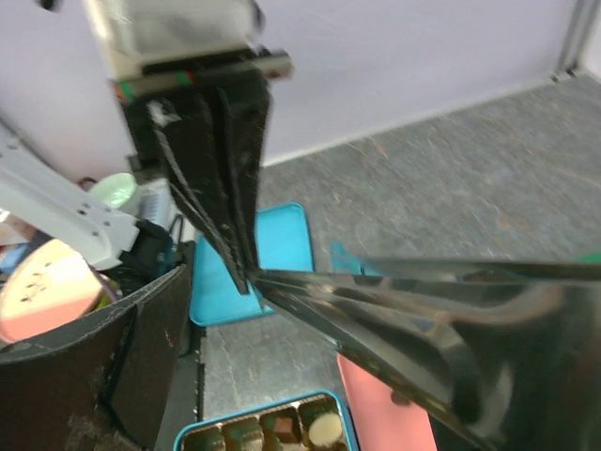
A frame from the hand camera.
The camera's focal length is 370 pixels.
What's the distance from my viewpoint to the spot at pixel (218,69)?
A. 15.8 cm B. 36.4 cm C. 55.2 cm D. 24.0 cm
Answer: A
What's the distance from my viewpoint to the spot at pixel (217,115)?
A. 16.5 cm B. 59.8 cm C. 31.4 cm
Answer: A
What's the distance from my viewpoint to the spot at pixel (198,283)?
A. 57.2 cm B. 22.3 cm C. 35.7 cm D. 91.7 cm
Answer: A
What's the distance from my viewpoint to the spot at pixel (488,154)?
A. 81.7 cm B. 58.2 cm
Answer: B
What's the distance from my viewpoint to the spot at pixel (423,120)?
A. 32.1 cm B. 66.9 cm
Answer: B
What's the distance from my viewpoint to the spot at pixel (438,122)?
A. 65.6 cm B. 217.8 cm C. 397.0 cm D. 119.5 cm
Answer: A
